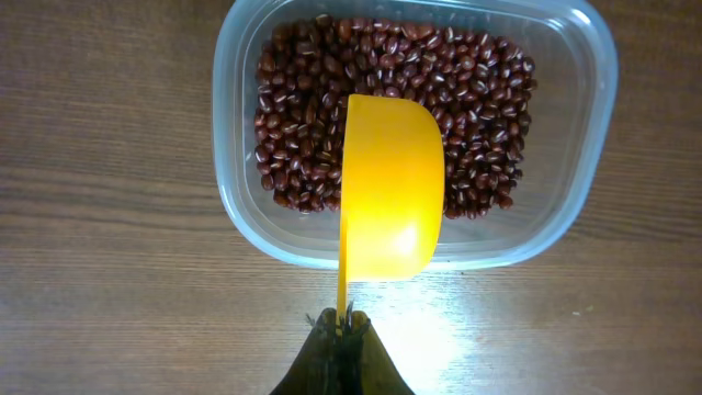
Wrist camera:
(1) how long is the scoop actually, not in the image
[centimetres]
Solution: 5.8 cm
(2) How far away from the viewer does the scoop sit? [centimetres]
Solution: 10.5 cm
